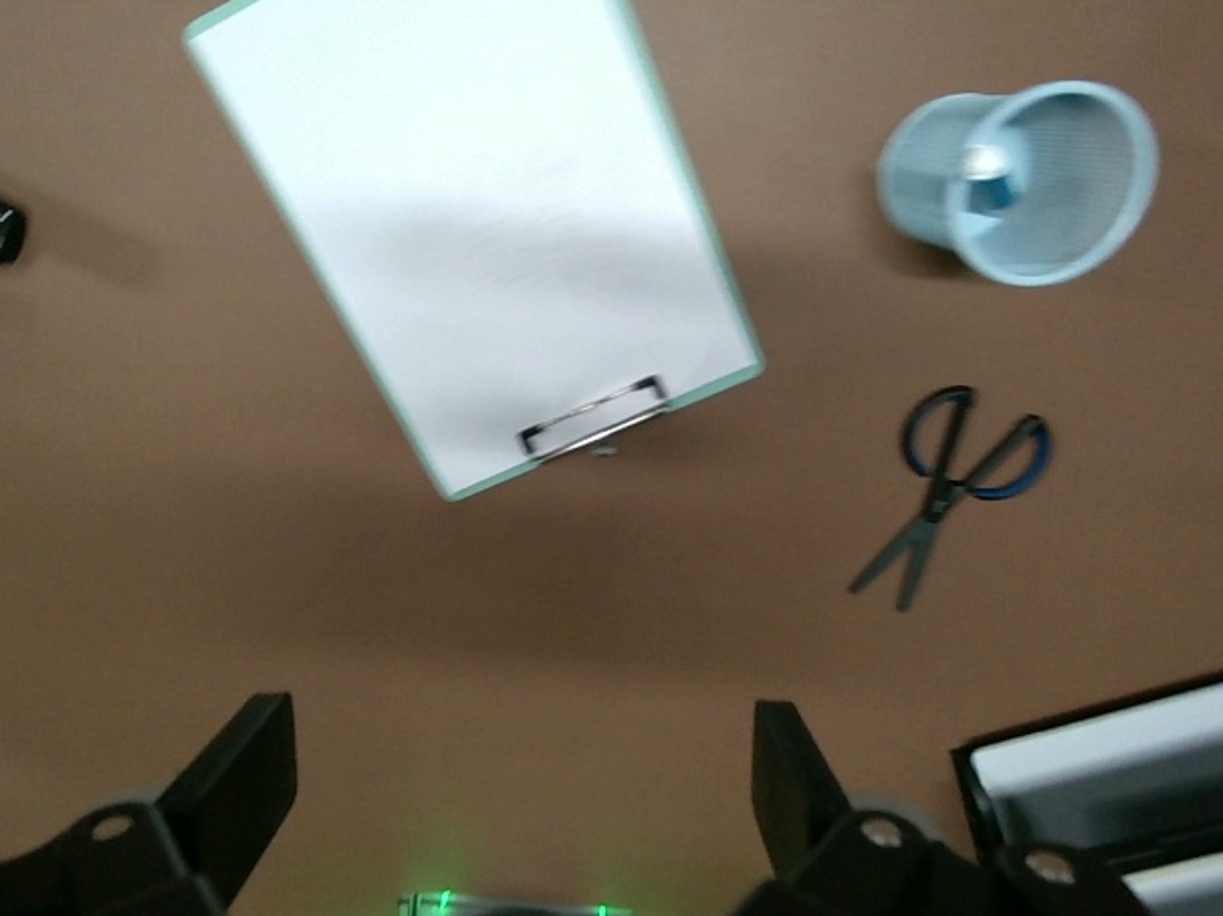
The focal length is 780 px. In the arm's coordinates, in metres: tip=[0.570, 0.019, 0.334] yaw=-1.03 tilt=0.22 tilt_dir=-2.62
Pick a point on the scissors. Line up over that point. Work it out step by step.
Scissors: pixel (947, 485)
Where the gripper would land: (559, 353)
Offset right in the picture ≈ 0.254 m
Offset up in the picture ≈ -0.090 m
Picture right, in the arm's axes = (cos(yaw), sin(yaw)) = (cos(-1.03), sin(-1.03)) = (0.515, -0.857)
Picture up, in the arm's axes = (-sin(yaw), cos(yaw)) = (0.857, 0.515)
Move = offset right * picture right + offset up * picture up = 0.254 * (0.515, -0.857) + (-0.090) * (0.857, 0.515) = (0.054, -0.264) m
New position = tip + move = (0.570, 0.019) + (0.054, -0.264) = (0.624, -0.245) m
Length of the move = sqrt(0.054^2 + (-0.264)^2) = 0.269 m
Lined up before moving (within 0.02 m)? 0.269 >= 0.02, so no
